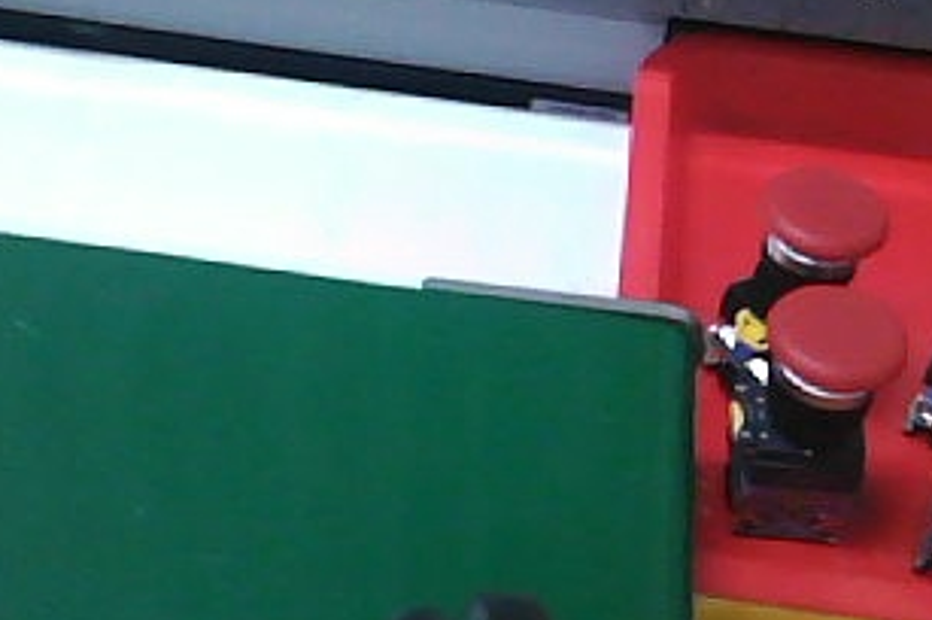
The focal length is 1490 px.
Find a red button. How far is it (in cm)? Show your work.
Position in the image: (833, 335)
Edge pixels: (769, 340), (903, 340)
Size in the image = 903 - 769 = 134 px
Actual size: about 3.6 cm
Distance from the camera = focal length * actual size / size in the image = 1490 * 3.6 / 134 = 40.0 cm
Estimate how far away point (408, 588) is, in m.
0.35
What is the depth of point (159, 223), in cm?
53.3
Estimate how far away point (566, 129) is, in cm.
58.3
